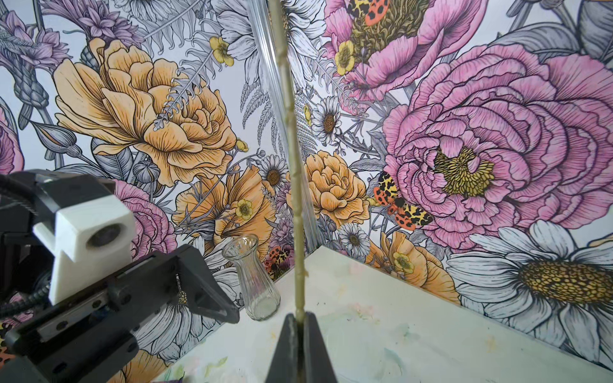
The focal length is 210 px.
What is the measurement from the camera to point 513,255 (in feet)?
1.302

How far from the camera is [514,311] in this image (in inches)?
16.98

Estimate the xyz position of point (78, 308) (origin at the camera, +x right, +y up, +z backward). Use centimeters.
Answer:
(-16.6, -7.3, -15.9)

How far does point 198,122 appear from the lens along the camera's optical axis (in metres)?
0.565

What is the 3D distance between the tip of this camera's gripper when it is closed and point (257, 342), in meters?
0.549

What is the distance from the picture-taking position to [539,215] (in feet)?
1.143

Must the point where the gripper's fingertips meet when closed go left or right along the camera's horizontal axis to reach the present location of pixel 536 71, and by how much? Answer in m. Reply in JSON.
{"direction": "right", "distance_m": 0.325}

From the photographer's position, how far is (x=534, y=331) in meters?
0.419

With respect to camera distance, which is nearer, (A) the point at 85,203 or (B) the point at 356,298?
(A) the point at 85,203

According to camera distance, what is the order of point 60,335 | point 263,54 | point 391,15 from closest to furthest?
point 60,335, point 391,15, point 263,54

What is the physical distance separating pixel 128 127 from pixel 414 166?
643mm

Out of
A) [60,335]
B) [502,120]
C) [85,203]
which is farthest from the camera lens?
[502,120]

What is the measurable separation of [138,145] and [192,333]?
1.677 feet

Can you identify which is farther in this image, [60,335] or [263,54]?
[263,54]

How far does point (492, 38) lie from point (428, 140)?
0.531 feet

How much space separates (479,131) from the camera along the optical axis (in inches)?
14.40

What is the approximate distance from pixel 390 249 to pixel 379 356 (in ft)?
0.863

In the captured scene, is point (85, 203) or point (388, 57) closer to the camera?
point (85, 203)

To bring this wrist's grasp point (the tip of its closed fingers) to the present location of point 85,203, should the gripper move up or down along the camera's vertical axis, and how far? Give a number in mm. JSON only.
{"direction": "up", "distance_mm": 50}

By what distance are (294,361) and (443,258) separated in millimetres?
563

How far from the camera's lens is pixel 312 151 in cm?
70.5

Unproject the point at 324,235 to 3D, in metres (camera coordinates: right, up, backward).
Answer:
(0.094, -0.122, -0.854)

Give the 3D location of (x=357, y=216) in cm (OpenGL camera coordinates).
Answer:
(17.7, -4.0, -67.4)

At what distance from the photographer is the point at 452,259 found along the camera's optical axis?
490mm

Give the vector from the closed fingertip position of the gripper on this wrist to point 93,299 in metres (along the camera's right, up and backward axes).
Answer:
(-0.160, -0.019, -0.072)

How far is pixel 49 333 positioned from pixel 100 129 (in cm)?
45.9

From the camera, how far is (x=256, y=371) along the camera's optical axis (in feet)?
1.595
